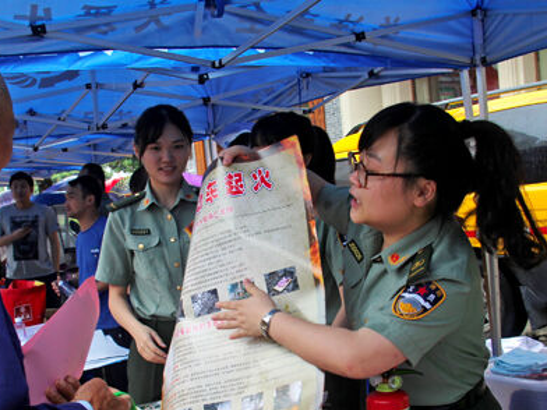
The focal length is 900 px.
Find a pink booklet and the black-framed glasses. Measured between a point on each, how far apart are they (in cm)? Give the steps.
Pink booklet: pixel (62, 342), depth ≈ 161.1 cm
Black-framed glasses: pixel (371, 173), depth ≈ 191.7 cm
Offset across the image ≈ 70.2 cm
Depth offset = 191.7 - 161.1 = 30.6 cm
Distance = √(offset across the image² + depth offset²) = √(70.2² + 30.6²) = 76.6 cm
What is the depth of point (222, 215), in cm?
196.8
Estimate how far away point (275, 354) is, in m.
1.837
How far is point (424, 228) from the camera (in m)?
1.930
